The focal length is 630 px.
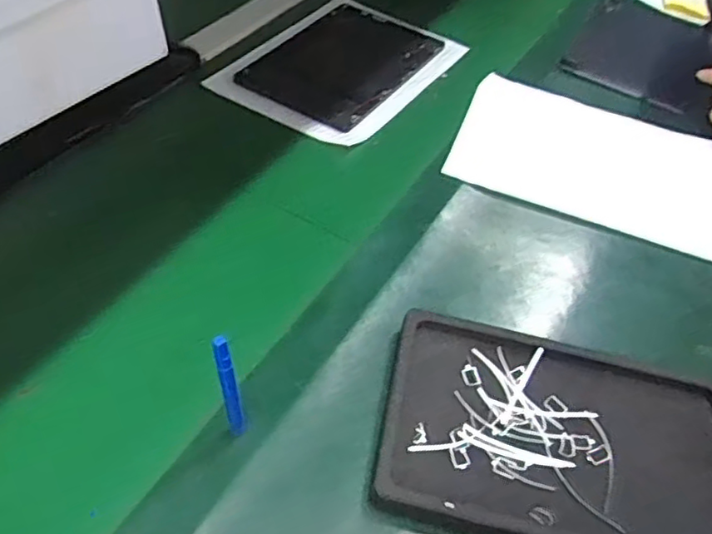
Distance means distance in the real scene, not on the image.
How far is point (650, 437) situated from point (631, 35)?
67.7 cm

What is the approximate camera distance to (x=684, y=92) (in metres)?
0.823

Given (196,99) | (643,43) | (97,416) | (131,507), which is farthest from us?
(643,43)

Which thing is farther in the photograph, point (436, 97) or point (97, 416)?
point (436, 97)

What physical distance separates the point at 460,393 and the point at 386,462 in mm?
76

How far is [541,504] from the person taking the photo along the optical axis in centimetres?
39.5

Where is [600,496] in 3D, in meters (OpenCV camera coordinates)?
(0.157, 0.148, 0.406)

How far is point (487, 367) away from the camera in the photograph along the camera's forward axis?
0.463 metres

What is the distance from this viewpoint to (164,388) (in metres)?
0.433

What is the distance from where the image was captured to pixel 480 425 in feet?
1.408

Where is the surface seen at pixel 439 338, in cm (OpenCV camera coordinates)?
(6.2, 5.4, 47.2)

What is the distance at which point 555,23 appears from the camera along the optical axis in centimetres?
86.7

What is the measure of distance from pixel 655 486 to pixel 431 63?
20.59 inches

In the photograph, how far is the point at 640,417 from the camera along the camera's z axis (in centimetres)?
44.7

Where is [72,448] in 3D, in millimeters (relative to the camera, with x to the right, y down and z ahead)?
(-187, 120, 403)

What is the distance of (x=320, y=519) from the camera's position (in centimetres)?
38.4

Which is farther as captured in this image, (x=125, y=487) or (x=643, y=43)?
(x=643, y=43)

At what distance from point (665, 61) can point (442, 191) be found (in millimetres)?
452

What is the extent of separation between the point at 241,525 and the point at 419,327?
19.3 cm

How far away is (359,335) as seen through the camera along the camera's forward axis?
474 mm

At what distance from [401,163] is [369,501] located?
1.164 ft

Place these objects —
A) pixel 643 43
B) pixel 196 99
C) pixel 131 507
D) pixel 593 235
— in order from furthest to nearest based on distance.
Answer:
pixel 643 43 → pixel 196 99 → pixel 593 235 → pixel 131 507

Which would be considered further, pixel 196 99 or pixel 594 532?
pixel 196 99
